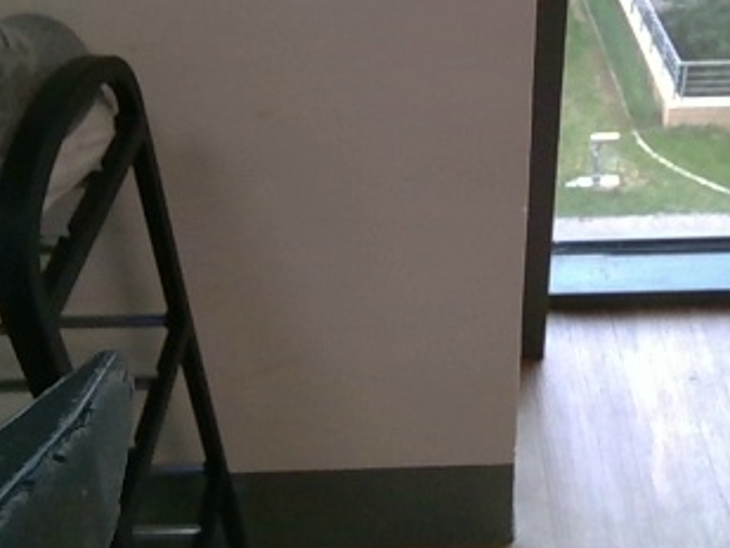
Which one is closer to the lens, pixel (100,464) or pixel (563,369), in this image?
a: pixel (100,464) b: pixel (563,369)
=> a: pixel (100,464)
which of pixel (55,164) and pixel (691,258) does the camera see from farther away
a: pixel (55,164) b: pixel (691,258)
=> b: pixel (691,258)
Taking depth into account, what's the distance between pixel (55,164) and pixel (691,258)?
a: 195 cm b: 133 cm c: 91 cm d: 285 cm
=> c: 91 cm
Give me the depth of pixel (561,393).
a: 148 cm b: 105 cm c: 74 cm
=> b: 105 cm
What's the distance from my viewpoint to pixel (702,343)?
a: 194 cm b: 108 cm c: 60 cm d: 33 cm
=> b: 108 cm
camera to pixel (598,145) distance pls
a: 166 cm b: 62 cm c: 101 cm d: 38 cm
=> c: 101 cm
